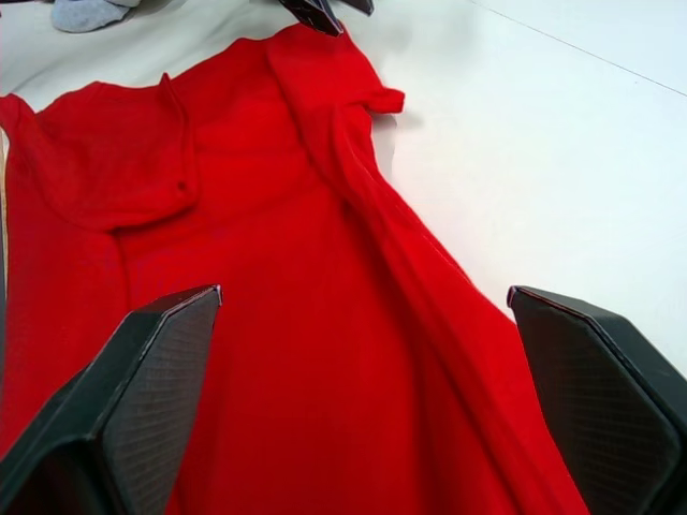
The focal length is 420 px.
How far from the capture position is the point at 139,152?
0.252 m

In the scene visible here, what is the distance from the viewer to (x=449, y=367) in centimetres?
15.1

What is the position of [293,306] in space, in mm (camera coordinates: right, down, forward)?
(-21, 22, 181)

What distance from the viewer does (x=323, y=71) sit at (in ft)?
0.930

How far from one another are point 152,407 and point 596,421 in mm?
72

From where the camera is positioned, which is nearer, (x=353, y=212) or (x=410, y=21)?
(x=353, y=212)

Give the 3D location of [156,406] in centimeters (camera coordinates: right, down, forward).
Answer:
(-3.0, 2.4, 6.7)

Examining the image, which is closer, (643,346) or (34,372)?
(643,346)

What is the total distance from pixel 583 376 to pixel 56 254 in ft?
0.742

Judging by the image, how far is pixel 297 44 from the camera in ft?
1.008

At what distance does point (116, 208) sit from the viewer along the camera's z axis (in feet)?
0.729

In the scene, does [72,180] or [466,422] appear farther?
[72,180]

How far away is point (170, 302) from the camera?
80 millimetres

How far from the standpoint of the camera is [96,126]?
0.898 feet

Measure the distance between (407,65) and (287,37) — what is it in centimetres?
9.3

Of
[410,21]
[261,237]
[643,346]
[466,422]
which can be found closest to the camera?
[643,346]

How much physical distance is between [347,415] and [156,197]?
0.509 ft

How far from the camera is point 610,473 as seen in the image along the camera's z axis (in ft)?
0.215

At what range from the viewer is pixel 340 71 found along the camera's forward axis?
0.282 meters

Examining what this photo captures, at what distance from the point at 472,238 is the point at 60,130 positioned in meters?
0.268

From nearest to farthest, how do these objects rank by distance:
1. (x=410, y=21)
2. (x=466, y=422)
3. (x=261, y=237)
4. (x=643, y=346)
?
(x=643, y=346)
(x=466, y=422)
(x=261, y=237)
(x=410, y=21)

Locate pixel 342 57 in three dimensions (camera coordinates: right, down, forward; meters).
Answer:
(0.000, -0.139, 0.294)
